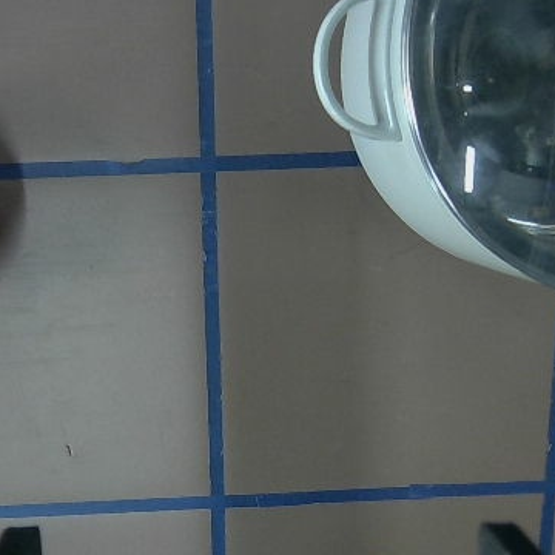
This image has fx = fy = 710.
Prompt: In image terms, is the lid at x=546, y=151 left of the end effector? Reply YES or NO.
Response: NO

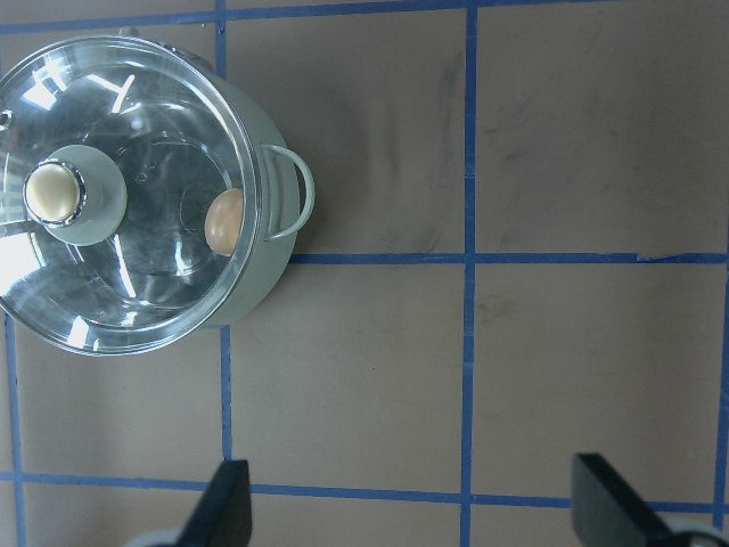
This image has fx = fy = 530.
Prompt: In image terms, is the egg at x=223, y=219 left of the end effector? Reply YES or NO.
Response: YES

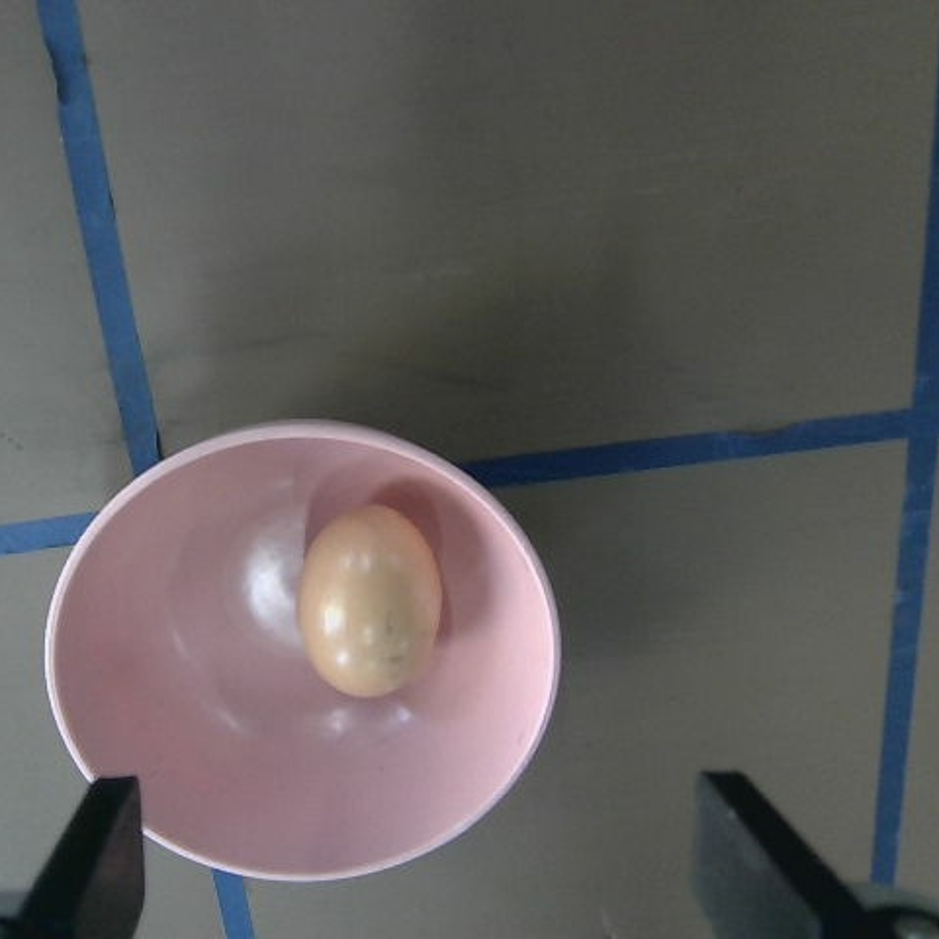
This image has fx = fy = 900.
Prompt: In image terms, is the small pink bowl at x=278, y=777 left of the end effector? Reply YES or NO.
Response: YES

